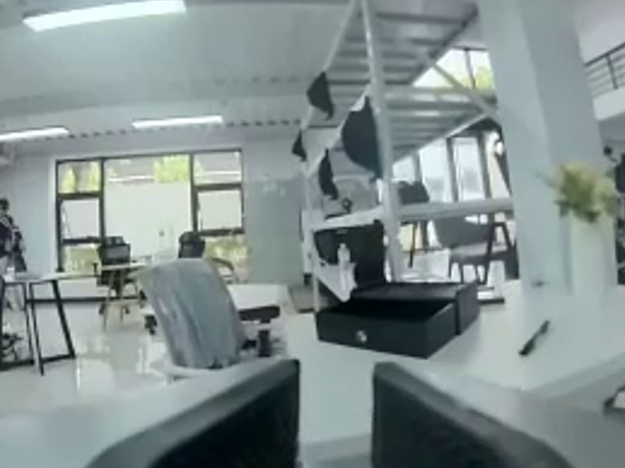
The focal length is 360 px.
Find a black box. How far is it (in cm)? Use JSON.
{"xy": [450, 307], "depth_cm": 60.8}
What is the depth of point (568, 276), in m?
0.956
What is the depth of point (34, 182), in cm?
443.5
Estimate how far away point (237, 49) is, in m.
3.633
